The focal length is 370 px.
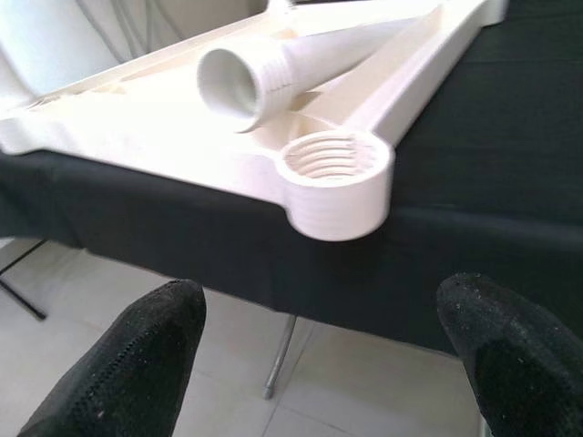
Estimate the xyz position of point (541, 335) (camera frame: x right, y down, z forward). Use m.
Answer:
(0.046, 0.022, 0.067)

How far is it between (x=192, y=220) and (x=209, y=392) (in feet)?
2.18

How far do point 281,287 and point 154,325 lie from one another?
0.17 metres

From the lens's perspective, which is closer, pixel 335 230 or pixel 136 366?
pixel 136 366

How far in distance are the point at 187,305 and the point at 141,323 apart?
0.01 metres

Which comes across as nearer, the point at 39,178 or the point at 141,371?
the point at 141,371

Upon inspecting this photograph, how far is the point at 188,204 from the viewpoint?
9.34 inches

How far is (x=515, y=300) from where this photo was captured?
0.257 ft

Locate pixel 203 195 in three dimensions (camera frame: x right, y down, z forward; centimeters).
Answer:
(-5.5, -1.3, 23.1)

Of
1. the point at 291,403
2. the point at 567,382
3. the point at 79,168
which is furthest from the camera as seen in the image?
the point at 291,403

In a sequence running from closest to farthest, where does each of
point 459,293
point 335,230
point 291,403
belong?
point 459,293 < point 335,230 < point 291,403

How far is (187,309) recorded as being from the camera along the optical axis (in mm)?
86

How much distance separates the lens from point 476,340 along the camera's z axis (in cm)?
7.9

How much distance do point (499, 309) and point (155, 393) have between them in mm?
72

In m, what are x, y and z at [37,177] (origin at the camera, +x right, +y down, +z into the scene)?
(-0.208, -0.033, 0.300)

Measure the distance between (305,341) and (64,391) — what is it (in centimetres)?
82.2

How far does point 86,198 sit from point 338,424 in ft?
2.20

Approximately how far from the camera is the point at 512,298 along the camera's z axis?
0.08 m

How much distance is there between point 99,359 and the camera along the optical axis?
2.54 inches

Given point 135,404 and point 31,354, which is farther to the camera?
point 31,354

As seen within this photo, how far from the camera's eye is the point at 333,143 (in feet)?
0.56

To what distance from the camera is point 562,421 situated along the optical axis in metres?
0.06

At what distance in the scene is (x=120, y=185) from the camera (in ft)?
0.86
